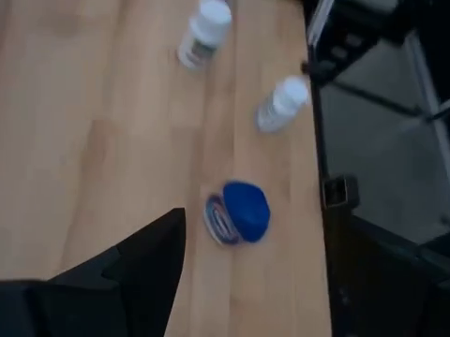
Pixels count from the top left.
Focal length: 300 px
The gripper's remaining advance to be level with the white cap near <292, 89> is thirteen inches.
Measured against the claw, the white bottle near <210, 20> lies left.
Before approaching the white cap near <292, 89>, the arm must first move three inches to the right and one inch up.
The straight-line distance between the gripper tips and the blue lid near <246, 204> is eight inches.
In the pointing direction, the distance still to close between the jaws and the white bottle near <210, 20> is twelve inches.
